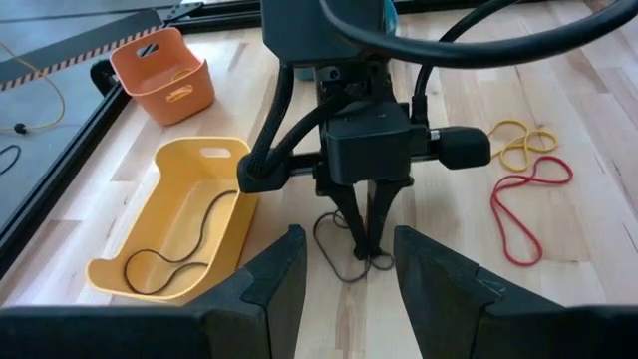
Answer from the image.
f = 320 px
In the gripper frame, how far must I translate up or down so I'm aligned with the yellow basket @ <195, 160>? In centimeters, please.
Down: 3.6 cm
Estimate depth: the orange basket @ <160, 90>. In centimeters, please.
38.0 cm
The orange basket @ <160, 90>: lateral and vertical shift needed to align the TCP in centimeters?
Left: 20.2 cm, up: 2.8 cm
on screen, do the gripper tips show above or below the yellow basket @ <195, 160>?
Below
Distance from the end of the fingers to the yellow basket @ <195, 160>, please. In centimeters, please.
26.6 cm
